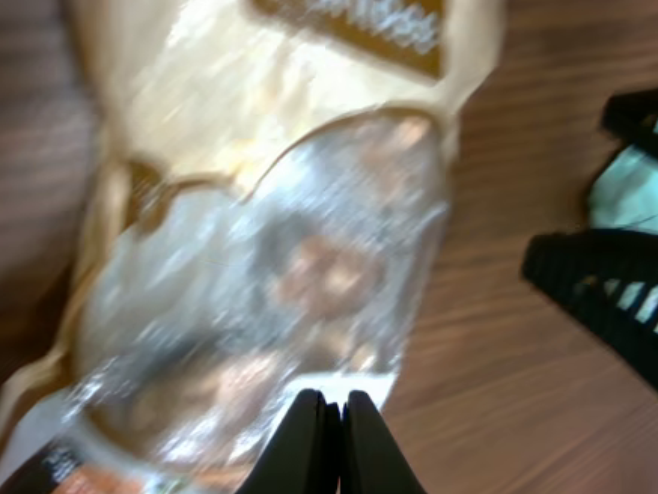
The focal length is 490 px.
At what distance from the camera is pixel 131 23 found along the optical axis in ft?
0.41

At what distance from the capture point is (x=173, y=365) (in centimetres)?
14.2

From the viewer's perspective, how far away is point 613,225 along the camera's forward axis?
9.89 inches

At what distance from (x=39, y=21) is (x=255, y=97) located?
57mm

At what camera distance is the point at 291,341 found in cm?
16.0

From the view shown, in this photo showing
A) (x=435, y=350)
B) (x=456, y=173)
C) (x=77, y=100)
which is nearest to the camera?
(x=77, y=100)

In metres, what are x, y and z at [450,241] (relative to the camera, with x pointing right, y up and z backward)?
(0.055, 0.002, -0.220)

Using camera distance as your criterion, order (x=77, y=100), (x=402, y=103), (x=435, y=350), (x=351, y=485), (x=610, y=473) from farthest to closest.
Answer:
(x=610, y=473) > (x=435, y=350) > (x=402, y=103) > (x=77, y=100) > (x=351, y=485)

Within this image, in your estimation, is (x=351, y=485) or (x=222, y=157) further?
(x=222, y=157)

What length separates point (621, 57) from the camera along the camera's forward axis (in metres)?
0.24

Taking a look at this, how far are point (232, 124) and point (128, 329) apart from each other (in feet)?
0.21

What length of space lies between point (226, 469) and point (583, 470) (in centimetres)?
31.4

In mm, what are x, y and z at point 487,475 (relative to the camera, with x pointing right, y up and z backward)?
(95, -136, -293)

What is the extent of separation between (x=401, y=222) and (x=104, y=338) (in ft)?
0.33

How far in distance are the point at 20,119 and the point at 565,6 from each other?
218 mm

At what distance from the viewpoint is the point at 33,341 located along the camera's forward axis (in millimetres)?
143

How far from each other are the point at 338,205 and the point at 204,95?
0.173 ft

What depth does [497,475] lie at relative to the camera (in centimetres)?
29.9

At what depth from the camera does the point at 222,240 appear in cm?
14.4

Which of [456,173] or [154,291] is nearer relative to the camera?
[154,291]

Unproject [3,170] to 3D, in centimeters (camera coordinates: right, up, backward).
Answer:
(-8.6, 2.0, -12.7)

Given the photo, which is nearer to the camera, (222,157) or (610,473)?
(222,157)

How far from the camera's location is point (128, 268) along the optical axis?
13.5 centimetres
